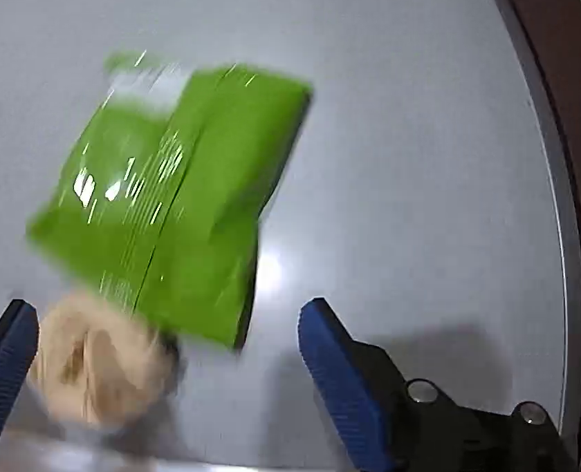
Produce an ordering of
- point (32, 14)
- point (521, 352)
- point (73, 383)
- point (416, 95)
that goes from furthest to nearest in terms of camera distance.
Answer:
point (32, 14) → point (416, 95) → point (521, 352) → point (73, 383)

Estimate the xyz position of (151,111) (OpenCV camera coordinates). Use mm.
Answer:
(-51, -47, 150)

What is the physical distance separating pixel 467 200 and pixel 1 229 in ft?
0.71

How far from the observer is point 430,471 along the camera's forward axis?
0.208 feet

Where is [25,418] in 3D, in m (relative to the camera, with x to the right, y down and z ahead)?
(-0.115, 0.088, 0.155)

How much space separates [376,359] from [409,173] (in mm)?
98

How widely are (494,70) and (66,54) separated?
8.88 inches

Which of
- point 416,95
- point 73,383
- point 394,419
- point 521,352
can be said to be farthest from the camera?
point 416,95

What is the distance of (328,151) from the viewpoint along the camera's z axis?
17.4cm

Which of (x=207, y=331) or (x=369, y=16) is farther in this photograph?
(x=369, y=16)

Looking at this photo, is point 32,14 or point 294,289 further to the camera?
point 32,14

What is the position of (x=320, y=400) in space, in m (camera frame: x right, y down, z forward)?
(0.014, 0.062, 0.153)

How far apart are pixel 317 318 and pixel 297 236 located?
2.50 inches

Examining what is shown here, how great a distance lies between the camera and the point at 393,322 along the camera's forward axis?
15.8cm

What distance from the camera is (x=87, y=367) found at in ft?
0.43

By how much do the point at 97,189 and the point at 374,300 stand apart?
11.3 cm

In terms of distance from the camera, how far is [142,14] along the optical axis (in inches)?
7.81

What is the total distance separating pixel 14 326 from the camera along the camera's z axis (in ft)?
0.27

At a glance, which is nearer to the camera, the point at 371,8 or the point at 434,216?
the point at 434,216

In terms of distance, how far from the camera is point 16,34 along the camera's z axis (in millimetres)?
205

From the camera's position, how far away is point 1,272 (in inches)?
6.74

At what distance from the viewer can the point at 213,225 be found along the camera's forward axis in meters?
0.14

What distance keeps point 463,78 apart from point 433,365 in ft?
0.40
